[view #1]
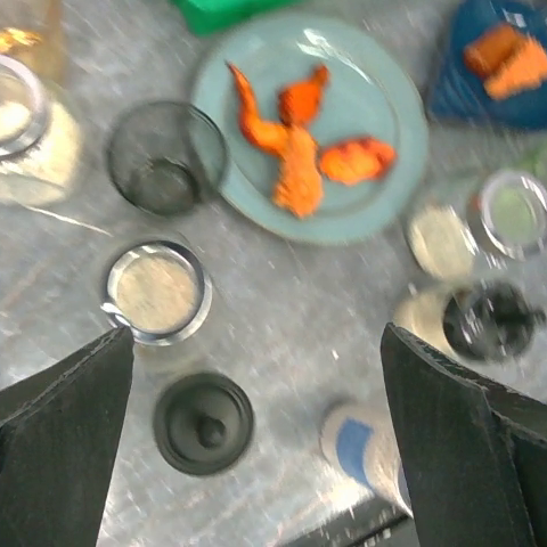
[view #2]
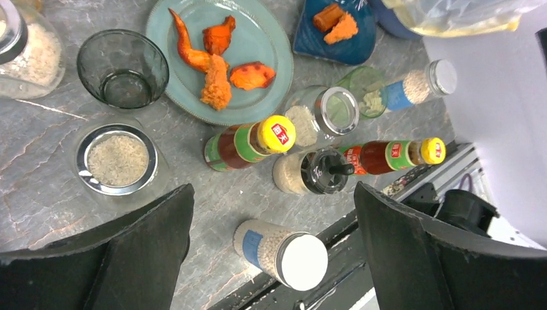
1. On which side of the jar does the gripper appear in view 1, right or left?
right
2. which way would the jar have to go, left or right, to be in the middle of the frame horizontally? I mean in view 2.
right
